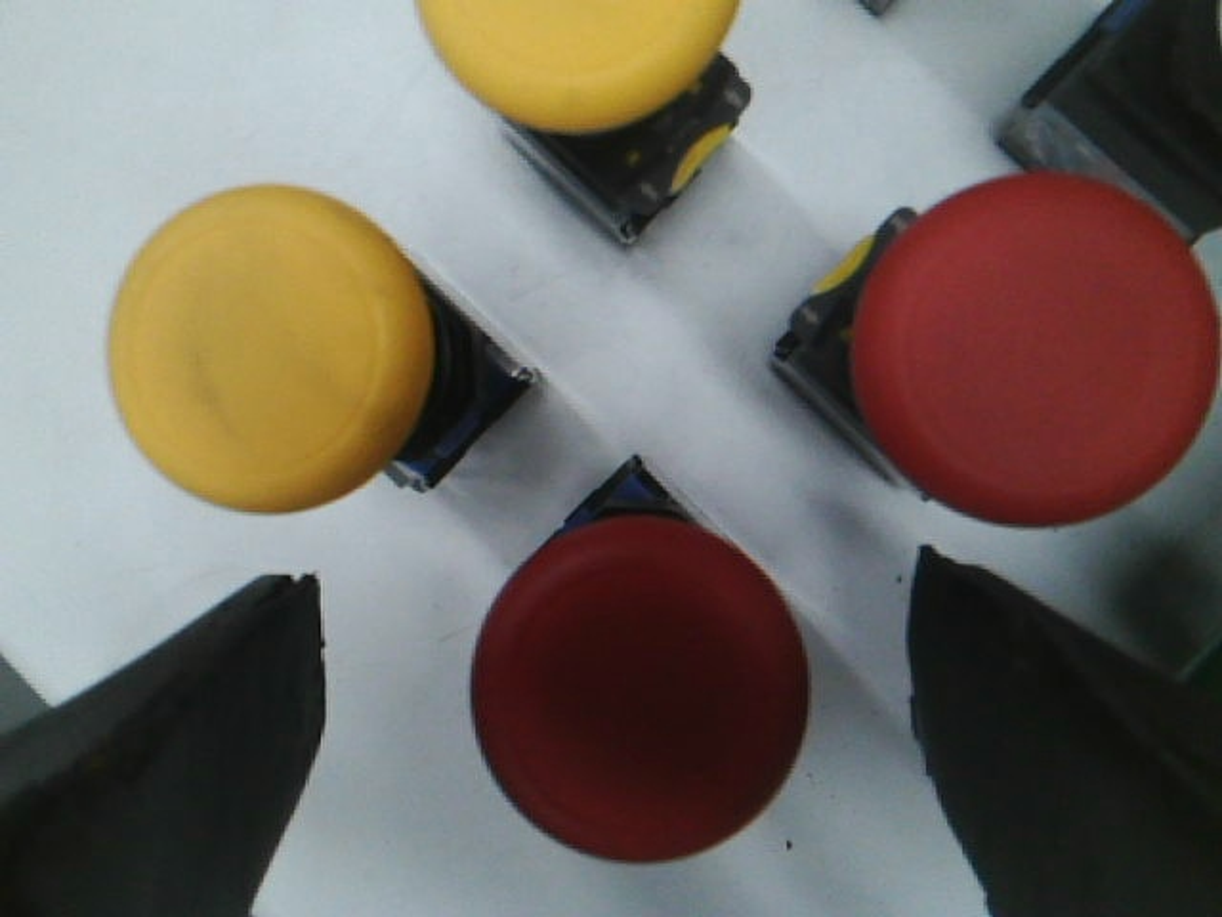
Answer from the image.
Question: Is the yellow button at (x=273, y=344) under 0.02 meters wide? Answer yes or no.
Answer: No.

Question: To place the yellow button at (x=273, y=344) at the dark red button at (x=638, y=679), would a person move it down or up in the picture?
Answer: Down.

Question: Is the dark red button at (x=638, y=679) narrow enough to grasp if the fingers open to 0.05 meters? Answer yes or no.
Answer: Yes.

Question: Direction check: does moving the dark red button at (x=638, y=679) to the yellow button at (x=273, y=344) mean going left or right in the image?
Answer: Left.

